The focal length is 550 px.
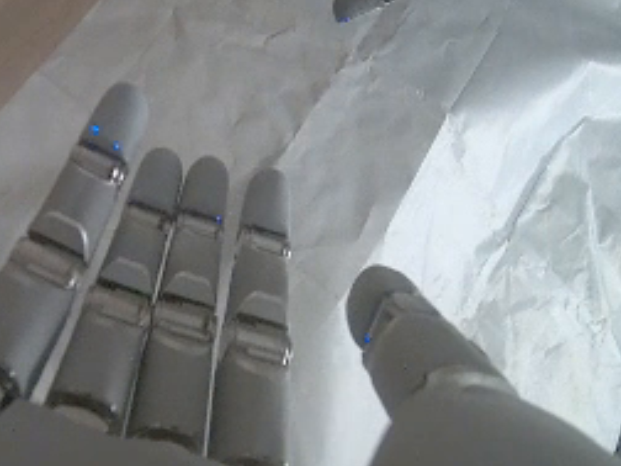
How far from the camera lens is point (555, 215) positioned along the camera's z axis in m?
0.80

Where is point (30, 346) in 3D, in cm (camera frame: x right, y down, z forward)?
(-4.8, 1.8, 8.6)

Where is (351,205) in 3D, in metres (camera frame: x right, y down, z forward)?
(0.035, -0.021, 0.572)

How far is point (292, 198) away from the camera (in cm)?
55.5

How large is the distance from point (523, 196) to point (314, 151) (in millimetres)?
329

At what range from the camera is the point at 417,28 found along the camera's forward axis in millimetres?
708

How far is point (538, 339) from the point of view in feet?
2.25

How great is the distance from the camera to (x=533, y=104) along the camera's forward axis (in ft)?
2.56

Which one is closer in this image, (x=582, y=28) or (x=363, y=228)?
(x=363, y=228)

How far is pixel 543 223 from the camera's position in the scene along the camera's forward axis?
0.79 meters

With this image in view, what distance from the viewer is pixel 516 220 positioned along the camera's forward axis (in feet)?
2.51

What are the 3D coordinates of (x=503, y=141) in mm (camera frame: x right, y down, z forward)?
(226, -96, 750)

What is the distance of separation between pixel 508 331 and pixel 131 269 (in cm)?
61.1

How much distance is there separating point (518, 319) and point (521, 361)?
0.144 feet

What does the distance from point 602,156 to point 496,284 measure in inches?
11.89

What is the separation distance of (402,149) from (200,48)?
236 mm

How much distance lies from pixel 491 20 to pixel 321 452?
21.38 inches

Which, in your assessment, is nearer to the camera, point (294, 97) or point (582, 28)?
point (294, 97)

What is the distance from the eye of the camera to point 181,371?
10.6 centimetres

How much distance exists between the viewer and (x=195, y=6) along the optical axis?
2.022 ft
